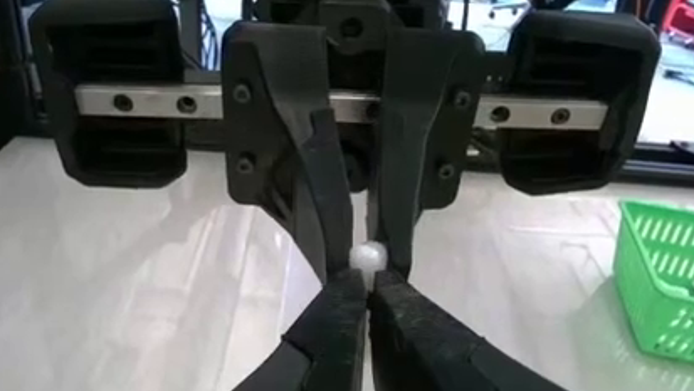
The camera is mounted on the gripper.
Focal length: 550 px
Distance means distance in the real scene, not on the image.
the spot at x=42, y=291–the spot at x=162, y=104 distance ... 9.2 in.
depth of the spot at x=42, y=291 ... 13.3 in.
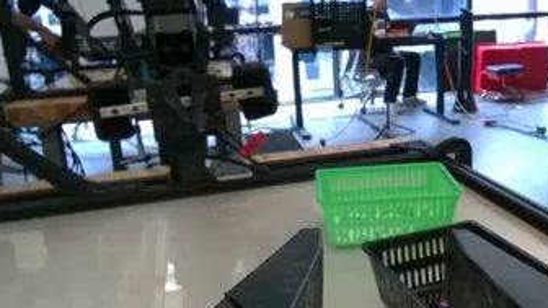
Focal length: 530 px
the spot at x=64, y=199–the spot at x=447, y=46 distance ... 170.0 in.
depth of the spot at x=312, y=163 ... 32.6 in.
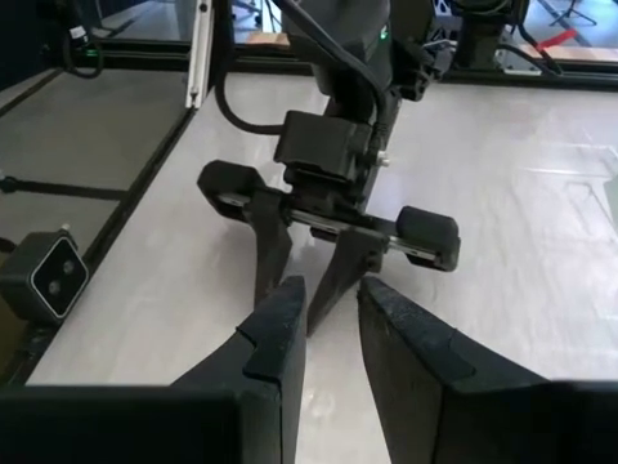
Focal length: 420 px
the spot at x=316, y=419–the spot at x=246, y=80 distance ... 19.0 in.
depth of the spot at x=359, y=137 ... 9.5 in.
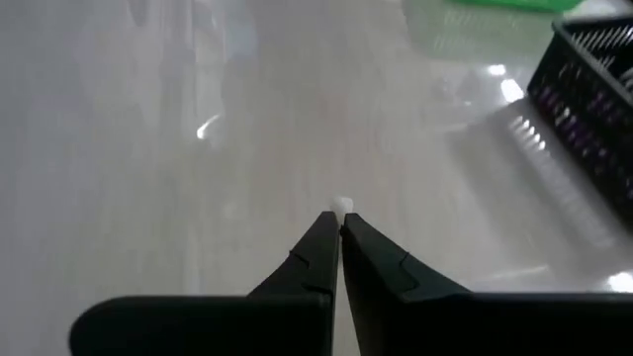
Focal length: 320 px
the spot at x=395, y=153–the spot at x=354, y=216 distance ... 4.4 in.
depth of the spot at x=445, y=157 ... 8.2 in.
